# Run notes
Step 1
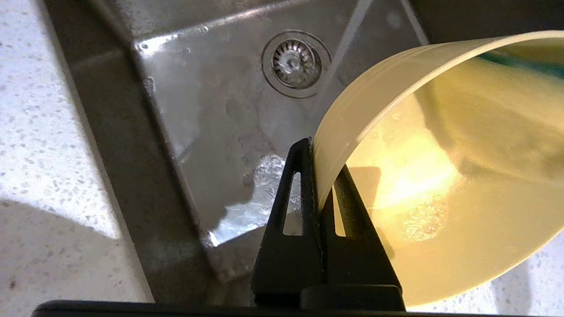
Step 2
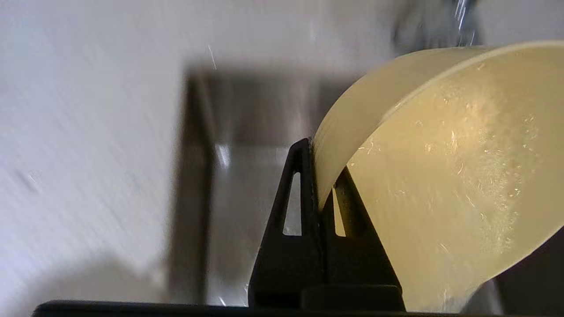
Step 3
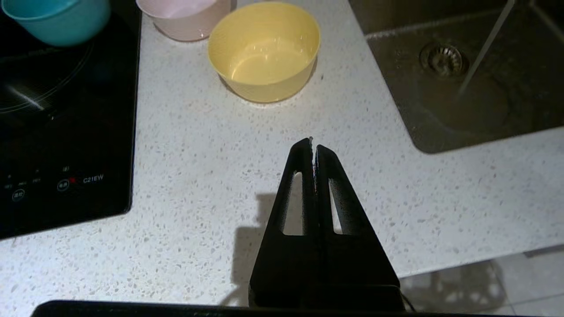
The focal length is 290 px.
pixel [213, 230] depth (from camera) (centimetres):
28.6
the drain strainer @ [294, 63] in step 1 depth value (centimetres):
47.1
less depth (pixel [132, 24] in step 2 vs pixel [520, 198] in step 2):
pixel [520, 198] in step 2
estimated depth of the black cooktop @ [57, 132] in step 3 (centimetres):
34.0
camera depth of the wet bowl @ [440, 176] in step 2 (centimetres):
16.0
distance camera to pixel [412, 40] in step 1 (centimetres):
49.9
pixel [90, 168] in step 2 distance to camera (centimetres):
24.2
